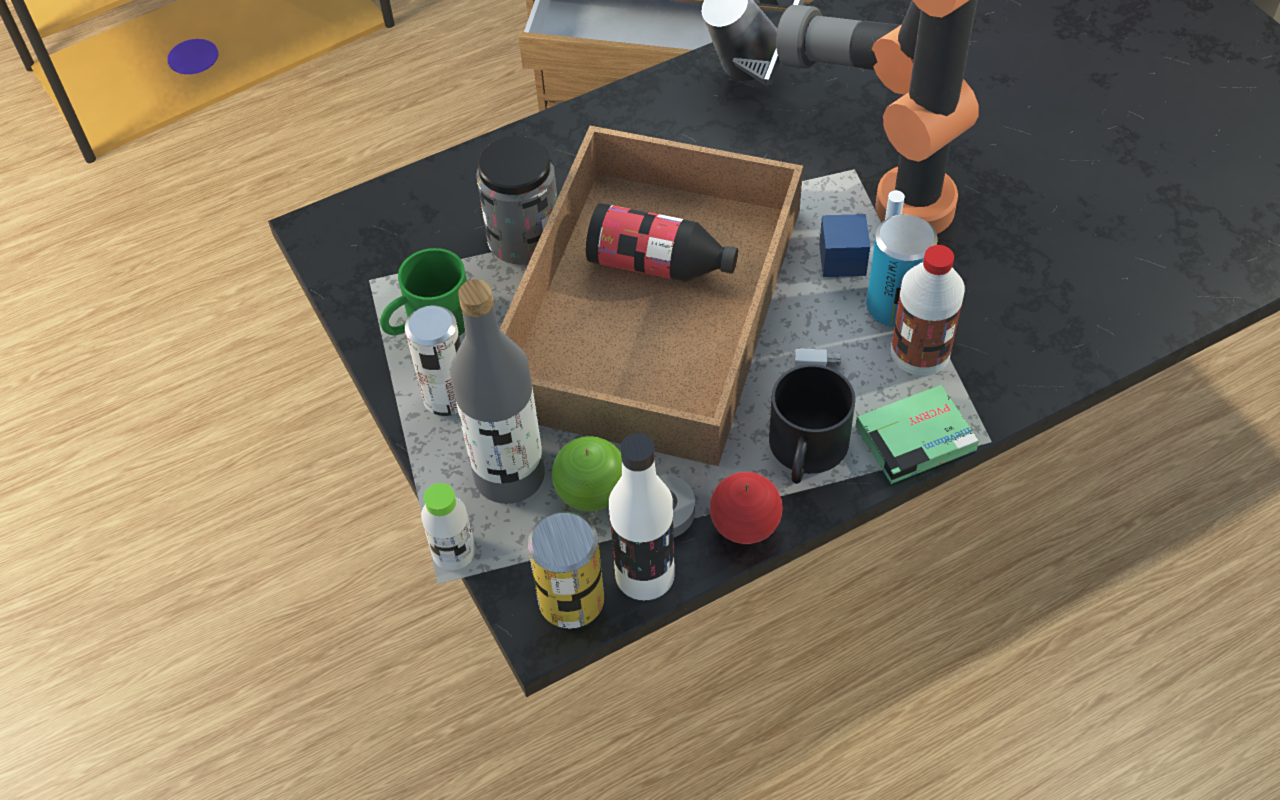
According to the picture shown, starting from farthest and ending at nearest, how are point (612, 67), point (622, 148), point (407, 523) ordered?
point (612, 67) > point (407, 523) > point (622, 148)

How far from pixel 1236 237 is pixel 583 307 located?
2.518ft

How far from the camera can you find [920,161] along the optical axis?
169.7 centimetres

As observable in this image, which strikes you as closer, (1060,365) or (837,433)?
(837,433)

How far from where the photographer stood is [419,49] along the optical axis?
3022 mm

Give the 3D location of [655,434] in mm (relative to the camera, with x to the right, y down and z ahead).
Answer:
(16, 36, 1583)

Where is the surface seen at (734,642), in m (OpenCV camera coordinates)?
(0.140, 0.360, 2.238)

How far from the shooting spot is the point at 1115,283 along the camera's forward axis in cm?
172.6

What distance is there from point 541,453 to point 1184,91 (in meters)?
0.97

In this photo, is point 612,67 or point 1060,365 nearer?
point 1060,365

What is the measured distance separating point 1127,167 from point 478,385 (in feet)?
2.93

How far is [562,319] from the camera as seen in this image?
1716 mm

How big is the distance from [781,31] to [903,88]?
6.51 inches

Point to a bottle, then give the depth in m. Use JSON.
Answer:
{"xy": [495, 403], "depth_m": 1.432}

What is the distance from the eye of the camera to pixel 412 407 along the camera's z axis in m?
1.66

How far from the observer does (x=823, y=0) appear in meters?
2.03

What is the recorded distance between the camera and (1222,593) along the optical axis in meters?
2.26

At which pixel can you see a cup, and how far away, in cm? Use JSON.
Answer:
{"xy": [739, 33], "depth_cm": 182.5}

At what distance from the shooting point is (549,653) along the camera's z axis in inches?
58.16
